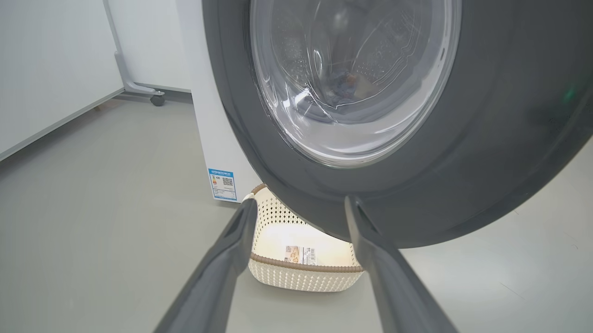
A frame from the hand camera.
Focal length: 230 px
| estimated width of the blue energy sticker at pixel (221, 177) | 0.059 metres |
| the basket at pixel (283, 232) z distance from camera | 0.590 metres |
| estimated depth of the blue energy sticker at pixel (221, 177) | 0.554 metres |
